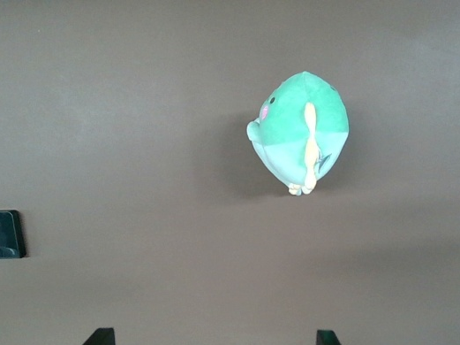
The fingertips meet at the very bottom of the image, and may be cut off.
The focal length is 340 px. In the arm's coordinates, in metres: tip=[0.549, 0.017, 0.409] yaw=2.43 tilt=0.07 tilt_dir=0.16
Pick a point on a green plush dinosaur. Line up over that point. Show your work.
Green plush dinosaur: pixel (298, 133)
Where the gripper would land: (244, 207)
Error right in the picture: about 0.065 m
Error up in the picture: about 0.109 m
Picture right, in the arm's axes = (cos(yaw), sin(yaw)) = (cos(2.43), sin(2.43)) = (-0.757, 0.653)
Picture up, in the arm's axes = (-sin(yaw), cos(yaw)) = (-0.653, -0.757)
Move = error right * picture right + error up * picture up = 0.065 * (-0.757, 0.653) + 0.109 * (-0.653, -0.757) = (-0.120, -0.040) m
Target = tip + move = (0.549, 0.017) + (-0.120, -0.040) = (0.429, -0.023) m
Length of the move = sqrt((-0.120)^2 + (-0.040)^2) = 0.126 m
Lined up to begin with (within 0.02 m)? 0.126 >= 0.02, so no
